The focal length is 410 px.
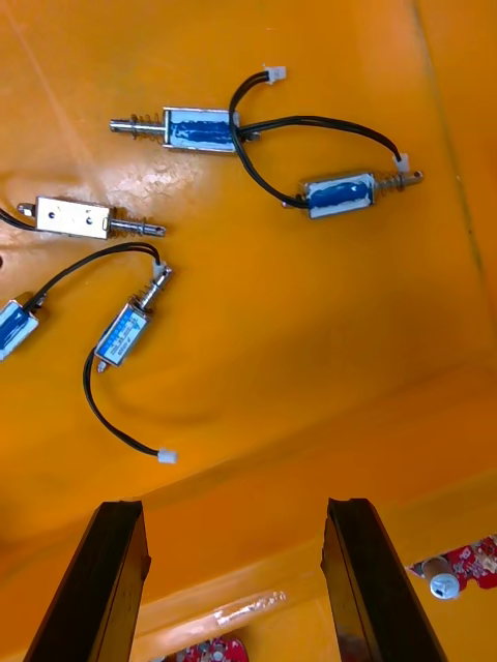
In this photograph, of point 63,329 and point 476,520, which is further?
point 63,329

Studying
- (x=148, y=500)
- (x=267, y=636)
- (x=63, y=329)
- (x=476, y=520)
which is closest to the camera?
(x=476, y=520)

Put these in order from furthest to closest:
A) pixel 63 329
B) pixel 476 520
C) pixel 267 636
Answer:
pixel 267 636
pixel 63 329
pixel 476 520

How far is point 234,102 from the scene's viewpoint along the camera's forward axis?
6.15 inches

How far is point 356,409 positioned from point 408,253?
0.084m

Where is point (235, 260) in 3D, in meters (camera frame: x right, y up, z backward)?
(-0.001, 0.029, -0.191)

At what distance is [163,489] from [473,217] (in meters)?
0.211

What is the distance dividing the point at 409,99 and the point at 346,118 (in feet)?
0.093

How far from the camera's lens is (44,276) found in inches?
7.42

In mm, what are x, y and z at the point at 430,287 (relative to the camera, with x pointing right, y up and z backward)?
(94, 17, -199)

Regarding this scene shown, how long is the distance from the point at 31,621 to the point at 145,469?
8.0 cm

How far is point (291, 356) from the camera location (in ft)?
0.679

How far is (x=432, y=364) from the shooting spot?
21.1 cm

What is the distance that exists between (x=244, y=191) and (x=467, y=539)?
6.82 inches

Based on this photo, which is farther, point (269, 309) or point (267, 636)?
point (267, 636)

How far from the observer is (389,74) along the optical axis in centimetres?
17.1

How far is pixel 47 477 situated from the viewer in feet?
0.725

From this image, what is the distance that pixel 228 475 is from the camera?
217mm

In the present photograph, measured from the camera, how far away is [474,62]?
169mm

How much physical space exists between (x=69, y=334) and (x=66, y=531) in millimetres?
117

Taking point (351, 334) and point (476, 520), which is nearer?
point (476, 520)

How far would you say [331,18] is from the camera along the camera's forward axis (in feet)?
0.538

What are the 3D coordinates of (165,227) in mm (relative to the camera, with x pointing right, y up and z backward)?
(-33, 43, -185)
